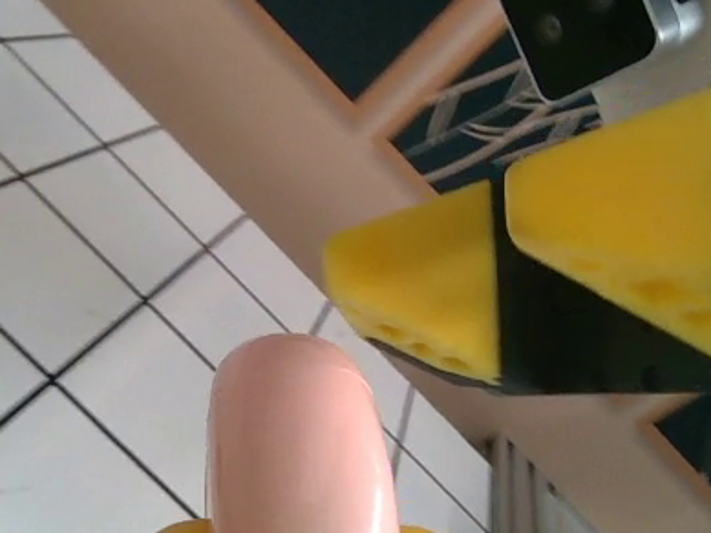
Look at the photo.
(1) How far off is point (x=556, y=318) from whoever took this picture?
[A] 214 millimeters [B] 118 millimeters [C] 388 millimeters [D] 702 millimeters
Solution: [A] 214 millimeters
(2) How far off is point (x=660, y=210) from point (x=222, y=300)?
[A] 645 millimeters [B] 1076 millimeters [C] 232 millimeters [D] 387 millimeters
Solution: [D] 387 millimeters
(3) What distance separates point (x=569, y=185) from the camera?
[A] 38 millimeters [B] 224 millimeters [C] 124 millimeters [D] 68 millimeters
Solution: [C] 124 millimeters
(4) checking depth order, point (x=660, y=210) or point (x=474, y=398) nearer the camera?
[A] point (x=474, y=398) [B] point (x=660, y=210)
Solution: [B] point (x=660, y=210)
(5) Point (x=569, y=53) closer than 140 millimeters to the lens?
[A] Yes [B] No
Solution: [B] No
